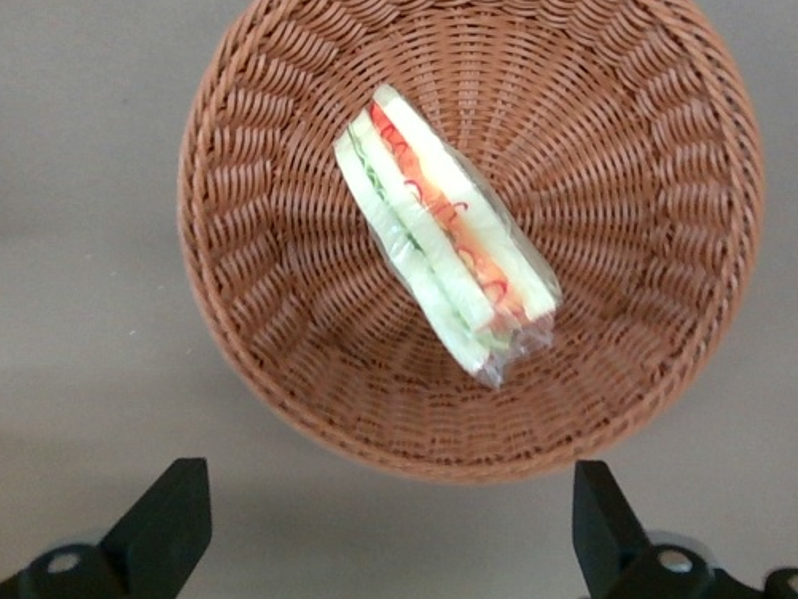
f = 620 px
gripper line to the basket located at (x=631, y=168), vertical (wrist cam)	7.9 cm up.
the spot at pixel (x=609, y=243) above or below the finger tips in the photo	Above.
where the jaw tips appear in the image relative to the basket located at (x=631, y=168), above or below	Below.
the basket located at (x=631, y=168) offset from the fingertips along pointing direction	19.2 cm.
